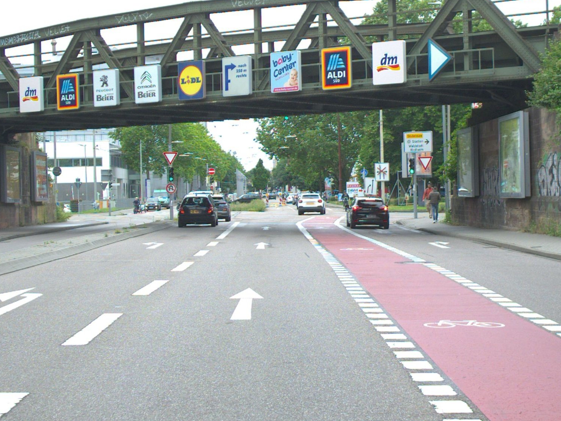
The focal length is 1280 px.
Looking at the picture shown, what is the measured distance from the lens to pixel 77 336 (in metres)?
13.2

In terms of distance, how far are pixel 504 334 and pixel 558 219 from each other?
85.7ft

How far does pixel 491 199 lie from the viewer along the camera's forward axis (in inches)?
2003

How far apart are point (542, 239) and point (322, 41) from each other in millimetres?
23992

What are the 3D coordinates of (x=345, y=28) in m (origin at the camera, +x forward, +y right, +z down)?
(56.92, 2.91, -8.02)

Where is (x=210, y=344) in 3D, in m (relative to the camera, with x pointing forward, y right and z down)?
(12.64, -0.69, 1.31)

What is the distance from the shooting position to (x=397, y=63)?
44.5 meters

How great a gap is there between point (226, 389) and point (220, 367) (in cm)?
122

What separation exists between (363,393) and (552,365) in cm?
219

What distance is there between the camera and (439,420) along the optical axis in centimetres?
843

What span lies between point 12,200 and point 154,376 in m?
54.0

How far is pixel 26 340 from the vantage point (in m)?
13.0

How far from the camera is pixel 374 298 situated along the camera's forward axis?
58.7 ft

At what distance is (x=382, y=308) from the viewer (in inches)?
646

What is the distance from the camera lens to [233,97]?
49.1 metres

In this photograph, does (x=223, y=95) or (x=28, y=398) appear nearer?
(x=28, y=398)

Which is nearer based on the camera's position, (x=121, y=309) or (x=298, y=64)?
(x=121, y=309)

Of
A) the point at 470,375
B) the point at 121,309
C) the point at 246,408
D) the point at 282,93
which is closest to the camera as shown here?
the point at 246,408

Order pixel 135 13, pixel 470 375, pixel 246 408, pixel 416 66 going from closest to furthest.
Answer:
pixel 246 408, pixel 470 375, pixel 416 66, pixel 135 13

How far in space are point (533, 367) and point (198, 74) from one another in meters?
39.6

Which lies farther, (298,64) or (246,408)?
(298,64)

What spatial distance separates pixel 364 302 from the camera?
56.5 ft

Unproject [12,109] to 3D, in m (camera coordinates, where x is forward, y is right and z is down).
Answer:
(56.19, -11.80, -4.42)
